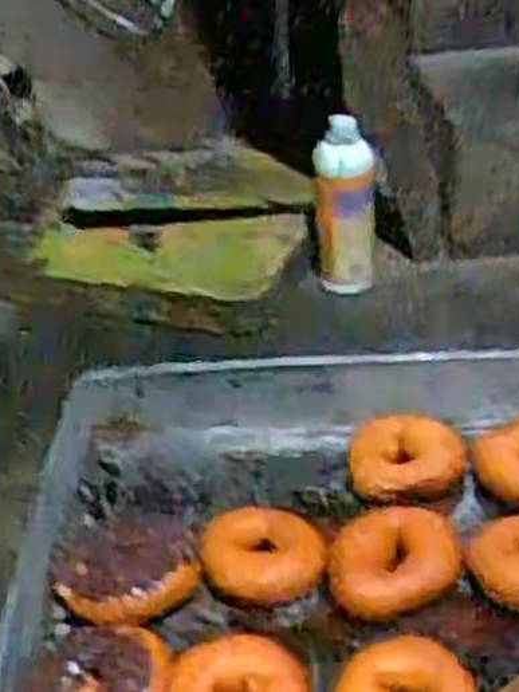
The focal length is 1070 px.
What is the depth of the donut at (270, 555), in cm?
82.6
